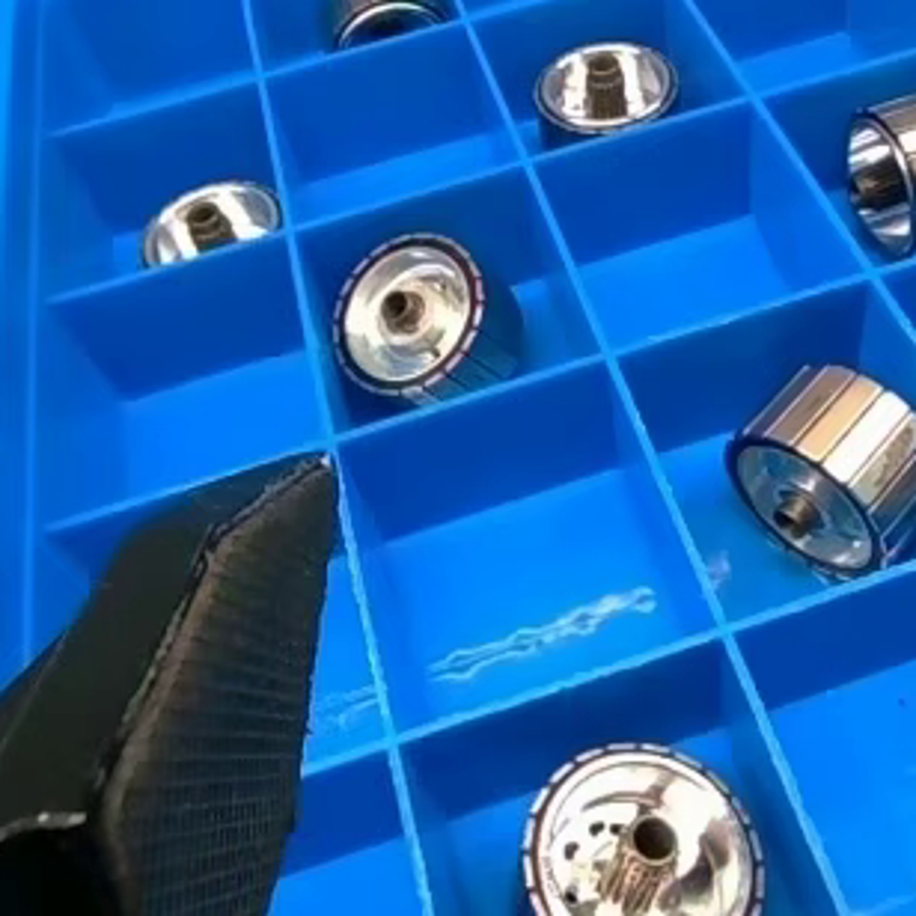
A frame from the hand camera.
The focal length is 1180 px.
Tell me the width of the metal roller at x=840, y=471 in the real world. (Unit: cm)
3.3 cm
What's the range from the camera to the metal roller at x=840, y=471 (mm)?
195 mm
